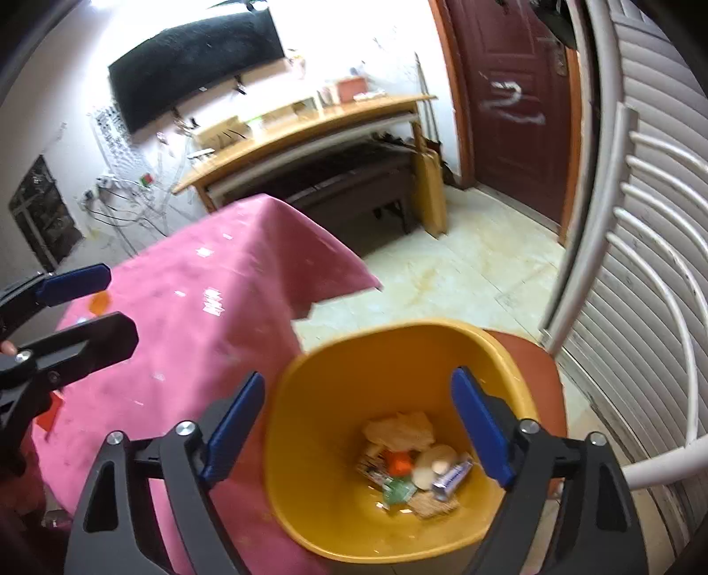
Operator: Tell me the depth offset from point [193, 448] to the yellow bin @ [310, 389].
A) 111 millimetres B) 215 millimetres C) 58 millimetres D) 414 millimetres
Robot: B)
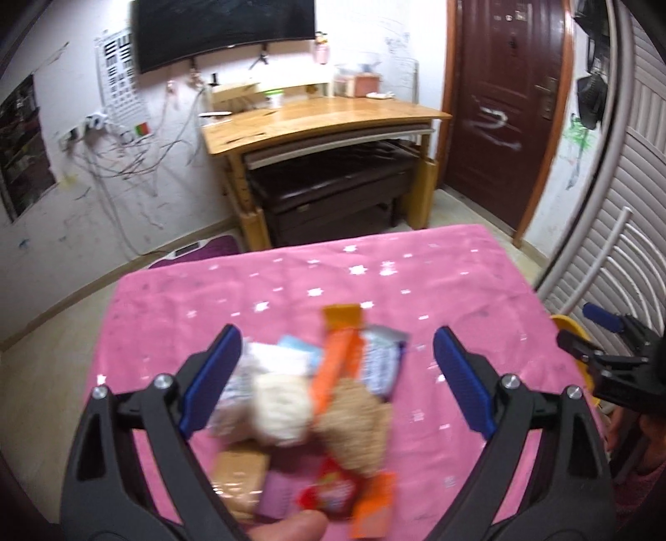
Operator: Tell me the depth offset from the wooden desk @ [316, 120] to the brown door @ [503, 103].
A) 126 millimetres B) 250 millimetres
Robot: B)
